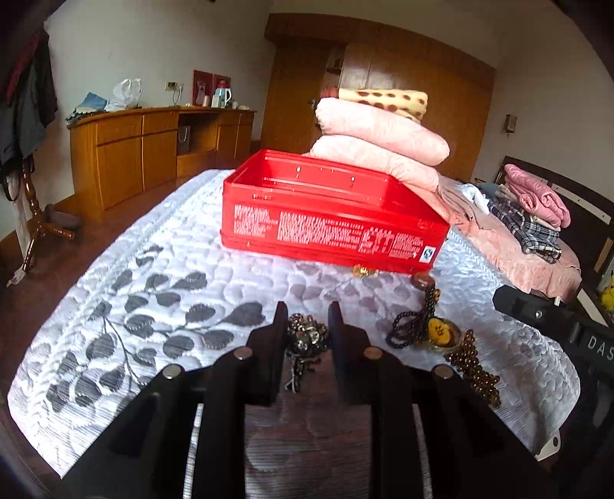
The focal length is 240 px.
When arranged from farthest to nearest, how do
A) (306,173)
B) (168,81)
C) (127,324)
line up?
1. (168,81)
2. (306,173)
3. (127,324)

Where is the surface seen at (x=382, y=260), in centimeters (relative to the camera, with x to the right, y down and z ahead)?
(7.7, 0.8, 23.9)

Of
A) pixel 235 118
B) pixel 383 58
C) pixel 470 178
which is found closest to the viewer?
pixel 235 118

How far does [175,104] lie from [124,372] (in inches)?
100.26

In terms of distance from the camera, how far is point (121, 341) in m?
0.11

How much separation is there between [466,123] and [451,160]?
2.228 feet

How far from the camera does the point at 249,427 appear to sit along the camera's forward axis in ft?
0.31

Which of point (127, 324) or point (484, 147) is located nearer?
point (127, 324)

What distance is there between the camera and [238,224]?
0.22 meters

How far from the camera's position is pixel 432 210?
26.5 cm

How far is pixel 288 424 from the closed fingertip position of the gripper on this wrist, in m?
0.06

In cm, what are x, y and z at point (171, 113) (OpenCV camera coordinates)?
(-101.6, -103.4, 130.8)

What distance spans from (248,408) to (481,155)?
3.89 metres

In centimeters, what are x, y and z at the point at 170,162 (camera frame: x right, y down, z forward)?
(-107.8, -69.8, 152.0)

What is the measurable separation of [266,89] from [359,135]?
3.52 metres

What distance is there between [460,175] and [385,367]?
3.88 m

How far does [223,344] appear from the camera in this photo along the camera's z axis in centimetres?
13.6

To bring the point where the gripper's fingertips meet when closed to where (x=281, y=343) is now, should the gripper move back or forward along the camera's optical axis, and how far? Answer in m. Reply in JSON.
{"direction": "back", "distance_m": 0.042}

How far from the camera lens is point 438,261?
0.29m

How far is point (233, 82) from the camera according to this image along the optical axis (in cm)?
247.5

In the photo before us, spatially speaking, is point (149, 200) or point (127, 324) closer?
point (127, 324)

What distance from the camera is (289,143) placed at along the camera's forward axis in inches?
149.02

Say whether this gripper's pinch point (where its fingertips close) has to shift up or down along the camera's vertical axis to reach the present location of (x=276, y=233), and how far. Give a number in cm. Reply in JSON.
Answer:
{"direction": "up", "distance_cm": 5.3}

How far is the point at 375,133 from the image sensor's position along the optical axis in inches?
36.17

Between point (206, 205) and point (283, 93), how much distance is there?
13.417 feet

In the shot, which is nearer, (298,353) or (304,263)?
(298,353)

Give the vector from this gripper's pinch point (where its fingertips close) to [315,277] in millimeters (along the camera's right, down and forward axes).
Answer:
(7, -11, 85)
